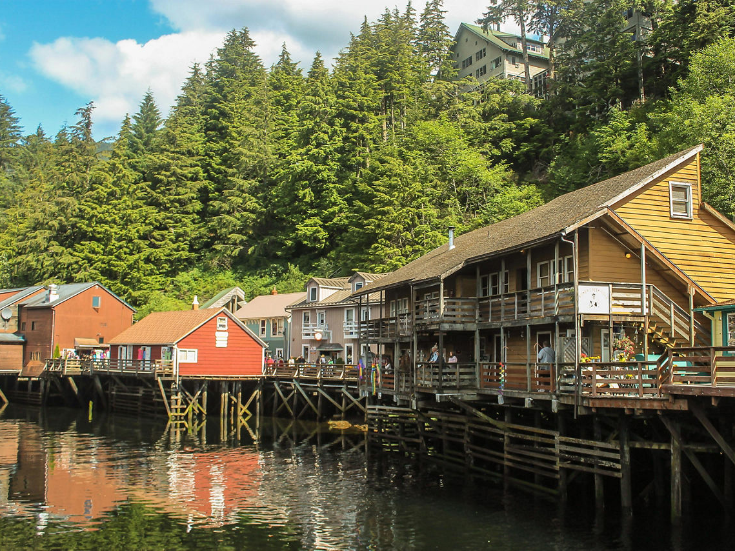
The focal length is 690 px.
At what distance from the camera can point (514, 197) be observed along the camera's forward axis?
56.5m

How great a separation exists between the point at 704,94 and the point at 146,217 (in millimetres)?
54883

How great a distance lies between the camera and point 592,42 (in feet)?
208

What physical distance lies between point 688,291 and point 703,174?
50.5ft

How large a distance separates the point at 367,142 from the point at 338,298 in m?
23.3

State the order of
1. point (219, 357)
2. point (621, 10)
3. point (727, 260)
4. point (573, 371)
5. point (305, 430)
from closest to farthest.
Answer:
point (573, 371), point (727, 260), point (305, 430), point (219, 357), point (621, 10)

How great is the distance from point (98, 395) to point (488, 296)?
38884 millimetres

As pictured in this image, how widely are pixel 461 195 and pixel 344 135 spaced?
14.3m

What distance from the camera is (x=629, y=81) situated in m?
60.0

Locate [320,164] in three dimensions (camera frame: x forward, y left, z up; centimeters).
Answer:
(6747, 461, 1091)

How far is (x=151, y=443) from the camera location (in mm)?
36046

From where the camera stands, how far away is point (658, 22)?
63009mm

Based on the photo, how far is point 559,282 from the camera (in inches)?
967

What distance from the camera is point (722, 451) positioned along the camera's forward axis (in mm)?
16927

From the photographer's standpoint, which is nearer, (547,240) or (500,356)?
(547,240)

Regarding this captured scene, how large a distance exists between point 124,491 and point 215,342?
24.9 meters

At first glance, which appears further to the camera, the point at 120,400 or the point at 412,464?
the point at 120,400

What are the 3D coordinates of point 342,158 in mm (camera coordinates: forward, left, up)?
(68804, 2509, 11713)

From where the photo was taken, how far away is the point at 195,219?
76.9 metres

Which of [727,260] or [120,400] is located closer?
[727,260]

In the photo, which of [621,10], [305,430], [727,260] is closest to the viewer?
[727,260]

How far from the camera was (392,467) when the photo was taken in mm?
28720

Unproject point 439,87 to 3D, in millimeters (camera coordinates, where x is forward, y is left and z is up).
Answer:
(74748, -7877, 20486)
